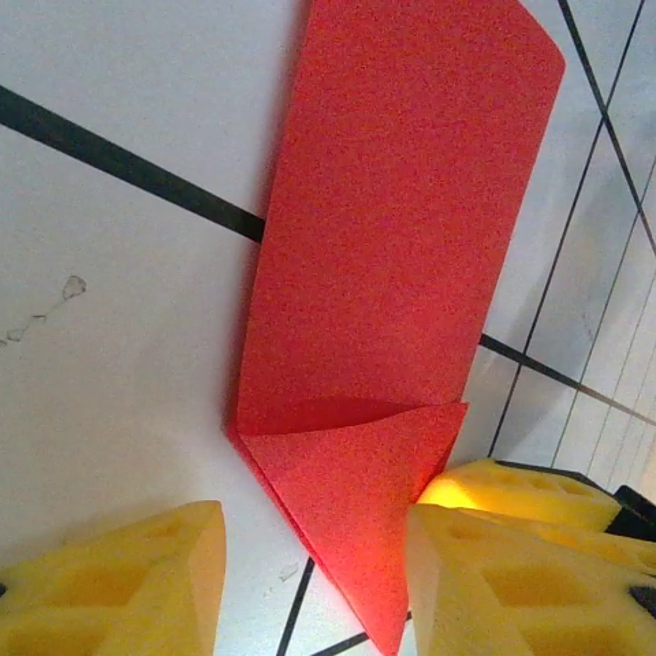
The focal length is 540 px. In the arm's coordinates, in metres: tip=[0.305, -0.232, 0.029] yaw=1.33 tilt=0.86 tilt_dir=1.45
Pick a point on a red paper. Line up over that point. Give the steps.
Red paper: pixel (421, 105)
Spot straight below the gripper: (236, 481)
Error right in the image: about 0.055 m
Error up in the image: about 0.069 m
Image right, in the arm's axes = (cos(yaw), sin(yaw)) = (cos(1.33), sin(1.33)) = (0.238, 0.971)
Image up, in the arm's axes = (-sin(yaw), cos(yaw)) = (-0.971, 0.238)
Move = error right * image right + error up * image up = 0.055 * (0.238, 0.971) + 0.069 * (-0.971, 0.238) = (-0.054, 0.070) m
New position = tip + move = (0.305, -0.232) + (-0.054, 0.070) = (0.251, -0.162) m
Length of the move = sqrt((-0.054)^2 + 0.070^2) = 0.088 m
Already lined up (within 0.02 m)? 0.088 >= 0.02, so no
